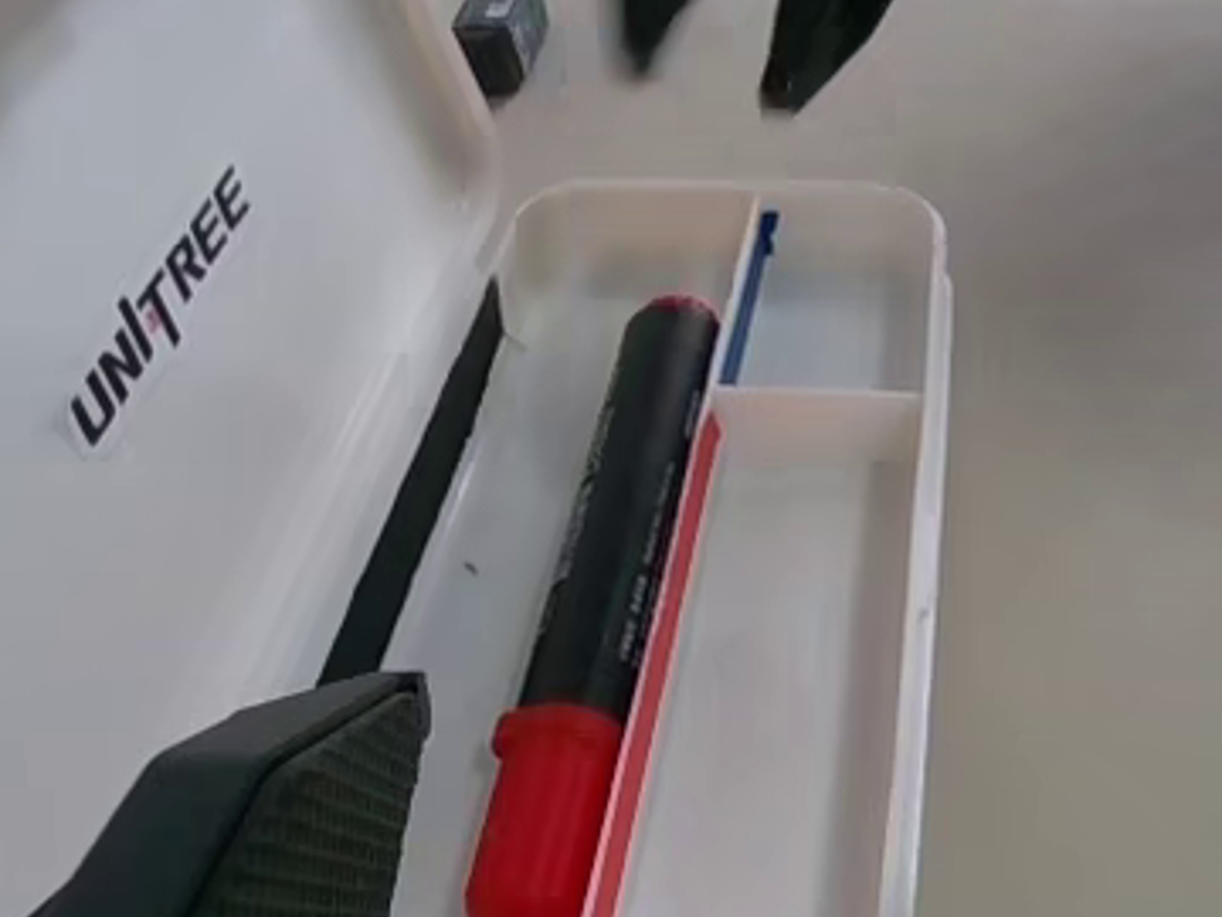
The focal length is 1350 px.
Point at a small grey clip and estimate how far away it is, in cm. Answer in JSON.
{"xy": [504, 22], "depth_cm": 29.7}
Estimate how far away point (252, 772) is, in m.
0.07
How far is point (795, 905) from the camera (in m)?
0.18
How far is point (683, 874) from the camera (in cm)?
18.1
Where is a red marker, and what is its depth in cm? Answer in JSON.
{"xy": [592, 626], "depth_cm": 19.9}
